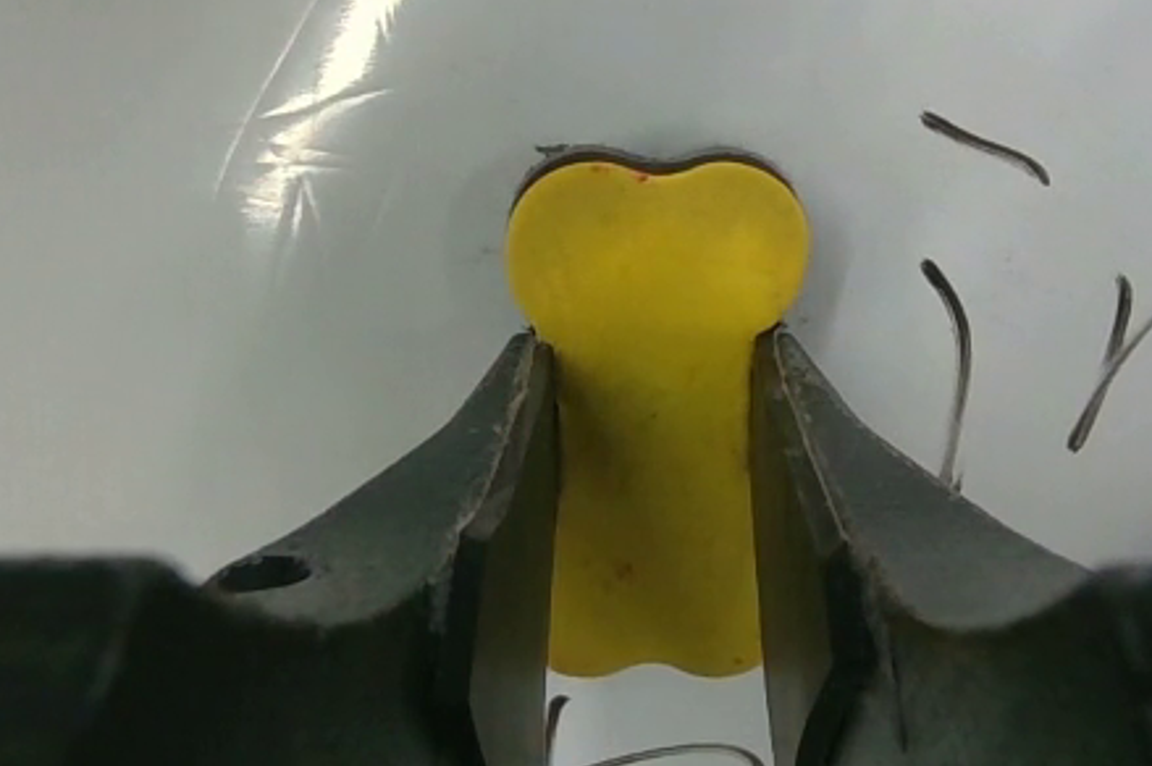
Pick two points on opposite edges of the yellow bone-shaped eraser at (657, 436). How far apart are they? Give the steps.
True size ≈ 6.5 cm
Edge pixels: (657, 163), (657, 662)
Size in the image = 662 - 163 = 499 px
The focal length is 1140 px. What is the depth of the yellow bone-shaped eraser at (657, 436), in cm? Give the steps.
Depth = focal length × true size / size in the image = 1140 × 6.5 / 499 = 14.8 cm
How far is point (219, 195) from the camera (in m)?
0.150
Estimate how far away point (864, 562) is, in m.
0.076
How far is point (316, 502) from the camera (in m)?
0.164
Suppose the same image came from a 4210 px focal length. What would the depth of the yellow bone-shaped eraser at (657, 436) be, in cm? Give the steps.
Depth = focal length × true size / size in the image = 4210 × 6.5 / 499 = 54.8 cm
